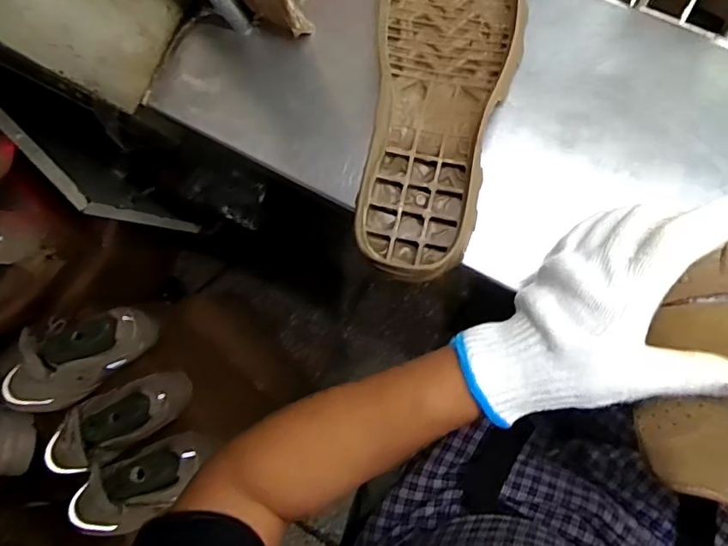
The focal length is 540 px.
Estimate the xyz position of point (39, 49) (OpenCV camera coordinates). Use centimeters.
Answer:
(-21.9, -15.1, 36.3)

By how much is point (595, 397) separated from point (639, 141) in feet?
0.683

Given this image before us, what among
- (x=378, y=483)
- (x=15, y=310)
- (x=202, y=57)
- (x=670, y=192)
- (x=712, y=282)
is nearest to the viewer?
(x=712, y=282)

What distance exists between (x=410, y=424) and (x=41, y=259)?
27.47 inches

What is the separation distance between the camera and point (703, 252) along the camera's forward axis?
0.297 m

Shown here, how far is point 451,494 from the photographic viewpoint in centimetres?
51.1

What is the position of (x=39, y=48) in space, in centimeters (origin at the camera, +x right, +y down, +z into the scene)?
(-21.8, -15.1, 36.3)

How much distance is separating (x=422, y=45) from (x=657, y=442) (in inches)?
13.34

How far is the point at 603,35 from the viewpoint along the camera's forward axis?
42.3 cm

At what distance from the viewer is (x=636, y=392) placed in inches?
12.60

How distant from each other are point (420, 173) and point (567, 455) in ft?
1.051

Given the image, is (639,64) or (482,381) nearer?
(482,381)

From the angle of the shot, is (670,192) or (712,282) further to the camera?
(670,192)

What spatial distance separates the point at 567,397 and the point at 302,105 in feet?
1.070

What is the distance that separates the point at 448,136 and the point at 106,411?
2.030 feet

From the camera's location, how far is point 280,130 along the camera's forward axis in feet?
1.565

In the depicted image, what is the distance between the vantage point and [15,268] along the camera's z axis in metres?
0.772

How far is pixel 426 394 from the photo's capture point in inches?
13.97

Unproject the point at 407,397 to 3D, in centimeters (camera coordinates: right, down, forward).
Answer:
(2.9, 8.3, 35.6)

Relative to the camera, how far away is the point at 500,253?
1.391 feet

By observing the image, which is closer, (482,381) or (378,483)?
(482,381)

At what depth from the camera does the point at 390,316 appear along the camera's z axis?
1120mm

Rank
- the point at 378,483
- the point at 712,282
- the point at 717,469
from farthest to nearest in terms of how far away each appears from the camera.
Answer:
1. the point at 378,483
2. the point at 717,469
3. the point at 712,282
